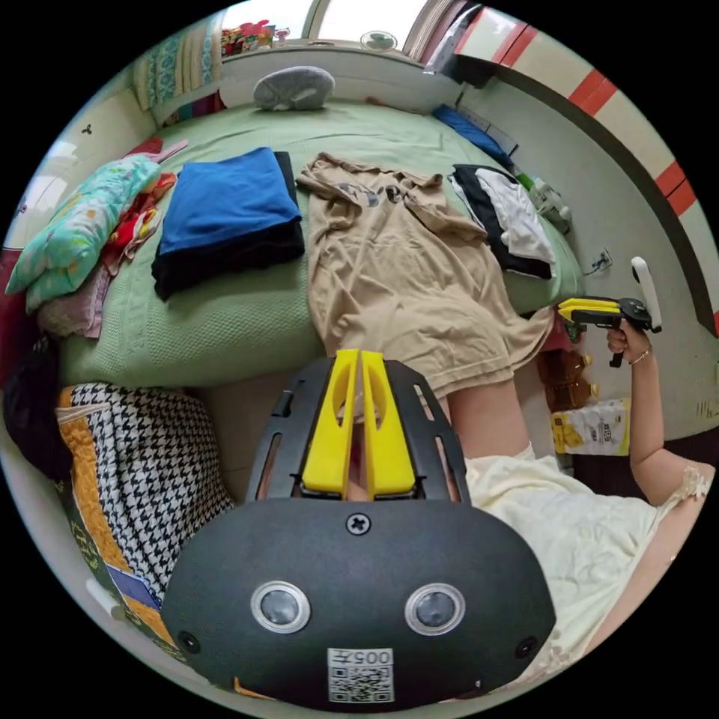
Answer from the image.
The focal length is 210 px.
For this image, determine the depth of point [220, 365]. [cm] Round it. Approximately 34 cm
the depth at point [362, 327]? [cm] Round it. Approximately 35 cm
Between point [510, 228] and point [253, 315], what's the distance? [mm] Approximately 639 mm
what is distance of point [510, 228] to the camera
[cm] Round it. Approximately 40 cm
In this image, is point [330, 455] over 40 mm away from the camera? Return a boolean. True
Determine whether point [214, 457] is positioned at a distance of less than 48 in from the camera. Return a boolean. True
